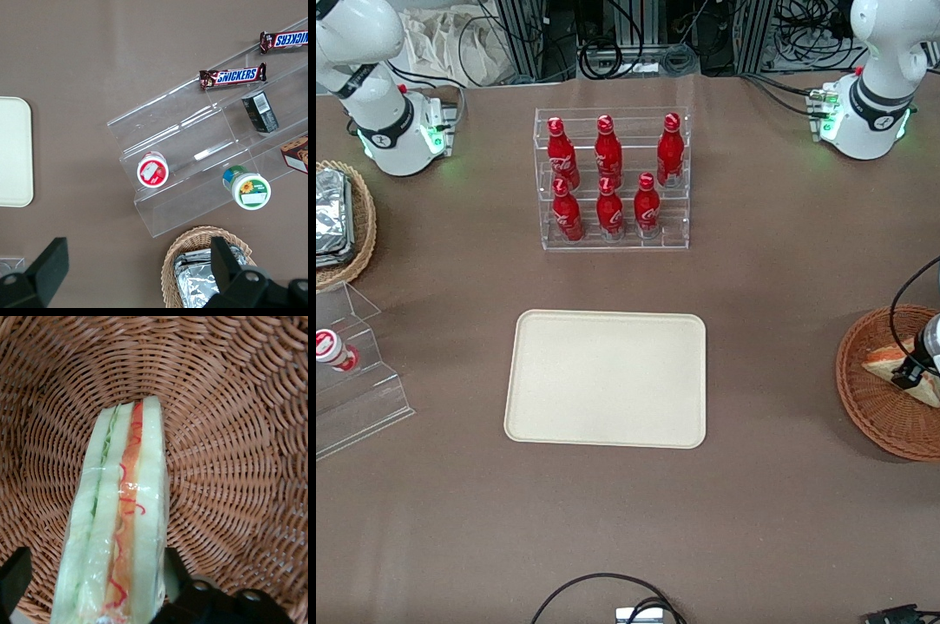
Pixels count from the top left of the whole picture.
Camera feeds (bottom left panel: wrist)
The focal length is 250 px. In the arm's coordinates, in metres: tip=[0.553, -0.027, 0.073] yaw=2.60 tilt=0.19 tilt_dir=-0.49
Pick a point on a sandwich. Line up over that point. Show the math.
Sandwich: at (119, 534)
Spot straight below the gripper: (99, 552)
Gap right in the image ≈ 0.019 m
Gap up in the image ≈ 0.027 m
Image right, in the arm's axes = (cos(yaw), sin(yaw)) = (cos(2.60), sin(2.60)) = (-0.857, 0.516)
Image up, in the arm's axes = (-sin(yaw), cos(yaw)) = (-0.516, -0.857)
Move = gap right * image right + gap up * image up = 0.019 * (-0.857, 0.516) + 0.027 * (-0.516, -0.857) = (-0.030, -0.013) m
Target = tip + move = (0.553, -0.027) + (-0.030, -0.013) = (0.523, -0.040) m
Distance to move = sqrt((-0.030)^2 + (-0.013)^2) = 0.033 m
Lined up before moving (within 0.02 m)? 0.033 >= 0.02, so no
